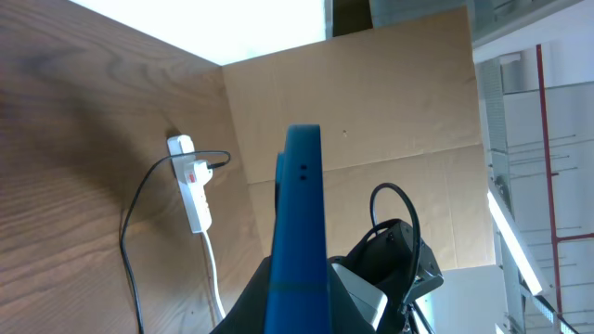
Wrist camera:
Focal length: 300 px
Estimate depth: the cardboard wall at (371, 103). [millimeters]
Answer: Around 933 mm
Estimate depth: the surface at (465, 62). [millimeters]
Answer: Around 861 mm
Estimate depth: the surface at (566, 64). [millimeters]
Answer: Around 2487 mm
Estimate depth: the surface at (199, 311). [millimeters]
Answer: Around 607 mm
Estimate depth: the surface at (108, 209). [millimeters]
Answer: Around 420 mm
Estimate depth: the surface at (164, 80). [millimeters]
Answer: Around 638 mm
